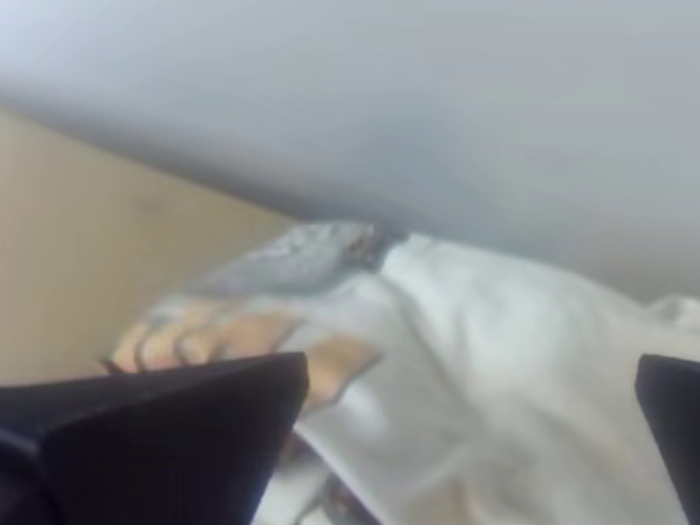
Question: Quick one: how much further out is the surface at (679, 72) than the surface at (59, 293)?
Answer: 0.083 metres.

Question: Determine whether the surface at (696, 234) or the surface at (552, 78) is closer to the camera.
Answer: The surface at (552, 78).

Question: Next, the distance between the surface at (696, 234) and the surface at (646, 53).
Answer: 0.233 metres.

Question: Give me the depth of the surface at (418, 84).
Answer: 0.431 metres.

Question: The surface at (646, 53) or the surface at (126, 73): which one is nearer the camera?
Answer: The surface at (646, 53).

